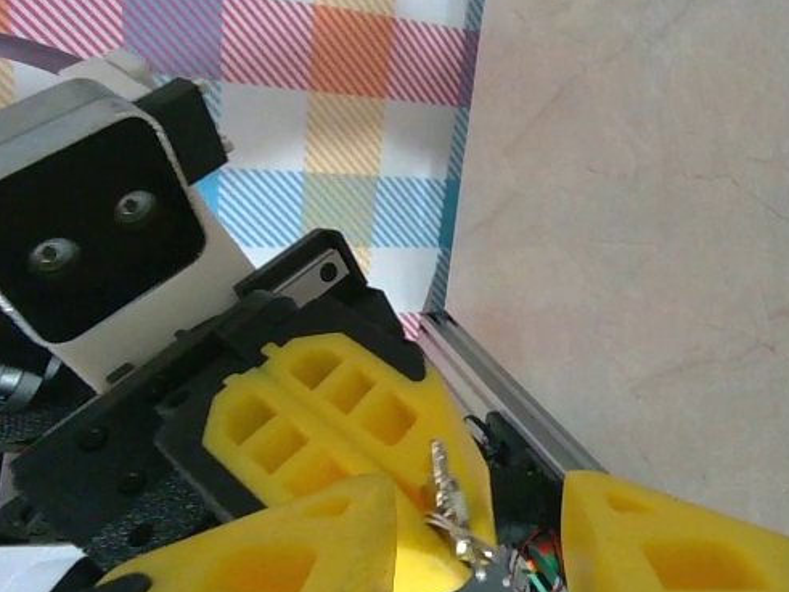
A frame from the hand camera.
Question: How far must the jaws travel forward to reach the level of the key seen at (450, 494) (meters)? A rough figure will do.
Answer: 0.02 meters

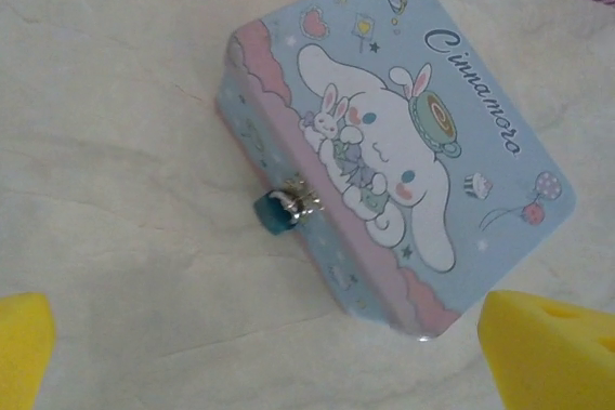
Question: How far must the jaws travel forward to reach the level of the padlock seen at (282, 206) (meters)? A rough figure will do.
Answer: 0.13 meters

